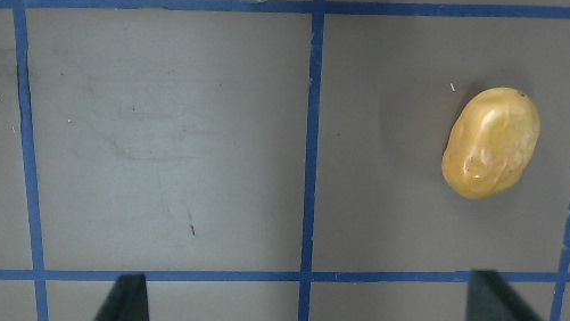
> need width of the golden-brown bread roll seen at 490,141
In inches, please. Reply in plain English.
From the image, the width of the golden-brown bread roll seen at 490,141 is estimated at 2.5 inches.
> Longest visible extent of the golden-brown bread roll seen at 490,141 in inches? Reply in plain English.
The real-world length of the golden-brown bread roll seen at 490,141 comes to approximately 3.6 inches.
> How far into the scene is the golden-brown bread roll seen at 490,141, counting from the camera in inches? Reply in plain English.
In this image, the depth of the golden-brown bread roll seen at 490,141 is roughly 16.1 inches.
